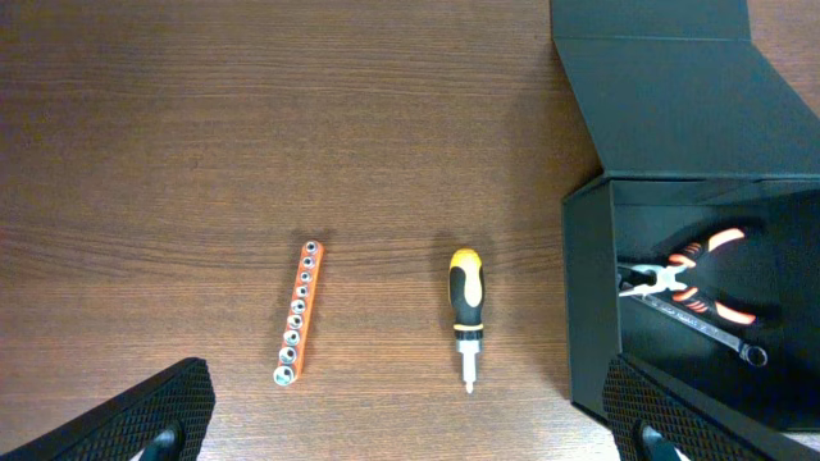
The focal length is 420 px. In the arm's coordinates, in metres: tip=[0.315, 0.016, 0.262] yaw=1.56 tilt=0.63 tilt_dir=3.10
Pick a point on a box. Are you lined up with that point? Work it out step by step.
Box: at (705, 128)
Spot straight below the gripper: (402, 322)
Gap right in the image ≈ 0.244 m
Gap up in the image ≈ 0.159 m
Image right, in the arm's axes = (cos(yaw), sin(yaw)) = (cos(1.56), sin(1.56)) = (0.011, 1.000)
Image up, in the arm's axes = (-sin(yaw), cos(yaw)) = (-1.000, 0.011)
Move = gap right * image right + gap up * image up = 0.244 * (0.011, 1.000) + 0.159 * (-1.000, 0.011) = (-0.156, 0.246) m
New position = tip + move = (0.315, 0.016) + (-0.156, 0.246) = (0.159, 0.262) m
Length of the move = sqrt((-0.156)^2 + 0.246^2) = 0.291 m
Lined up (within 0.02 m)? 0.291 >= 0.02, so no
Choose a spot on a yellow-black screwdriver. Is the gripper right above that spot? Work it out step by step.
Yellow-black screwdriver: at (465, 263)
Spot straight below the gripper: (402, 322)
Gap right in the image ≈ 0.051 m
Gap up in the image ≈ 0.050 m
Image right, in the arm's axes = (cos(yaw), sin(yaw)) = (cos(1.56), sin(1.56)) = (0.011, 1.000)
Image up, in the arm's axes = (-sin(yaw), cos(yaw)) = (-1.000, 0.011)
Move = gap right * image right + gap up * image up = 0.051 * (0.011, 1.000) + 0.050 * (-1.000, 0.011) = (-0.049, 0.052) m
New position = tip + move = (0.315, 0.016) + (-0.049, 0.052) = (0.266, 0.068) m
Length of the move = sqrt((-0.049)^2 + 0.052^2) = 0.071 m
Lined up (within 0.02 m)? 0.071 >= 0.02, so no
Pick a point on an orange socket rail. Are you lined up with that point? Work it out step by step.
Orange socket rail: at (295, 338)
Spot straight below the gripper: (402, 322)
Gap right in the image ≈ -0.090 m
Gap up in the image ≈ -0.014 m
Image right, in the arm's axes = (cos(yaw), sin(yaw)) = (cos(1.56), sin(1.56)) = (0.011, 1.000)
Image up, in the arm's axes = (-sin(yaw), cos(yaw)) = (-1.000, 0.011)
Move = gap right * image right + gap up * image up = -0.090 * (0.011, 1.000) + (-0.014) * (-1.000, 0.011) = (0.013, -0.090) m
New position = tip + move = (0.315, 0.016) + (0.013, -0.090) = (0.328, -0.074) m
Length of the move = sqrt(0.013^2 + (-0.090)^2) = 0.091 m
Lined up (within 0.02 m)? 0.091 >= 0.02, so no
